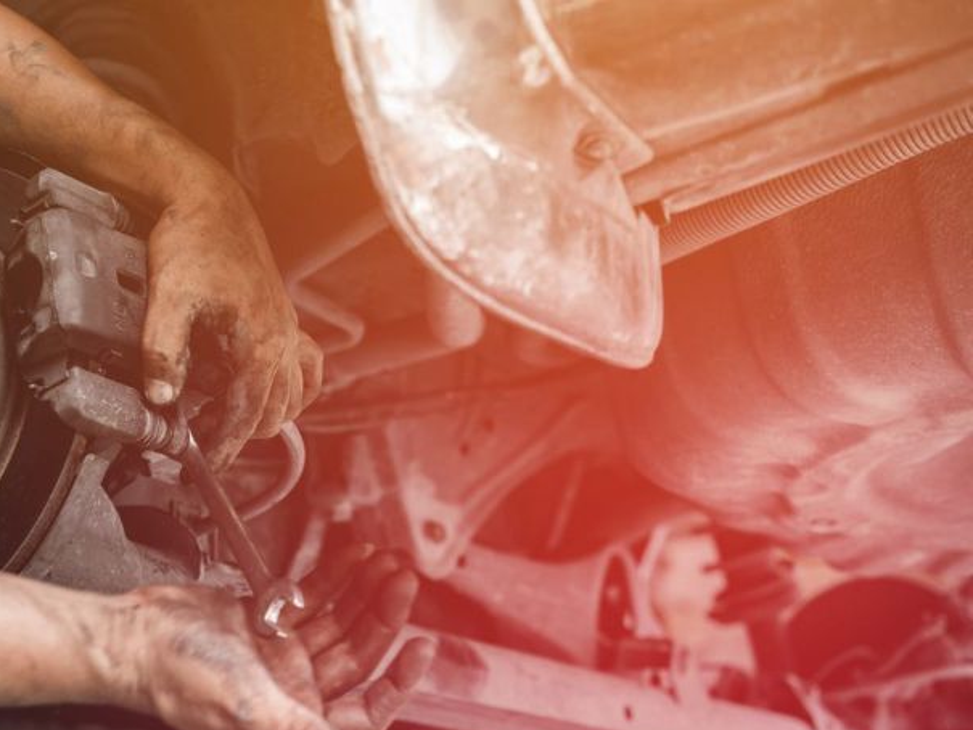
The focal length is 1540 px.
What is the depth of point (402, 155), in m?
0.73
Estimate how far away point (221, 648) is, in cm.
74.9
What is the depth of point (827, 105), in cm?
78.4
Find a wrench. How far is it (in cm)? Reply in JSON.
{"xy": [242, 547], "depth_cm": 83.8}
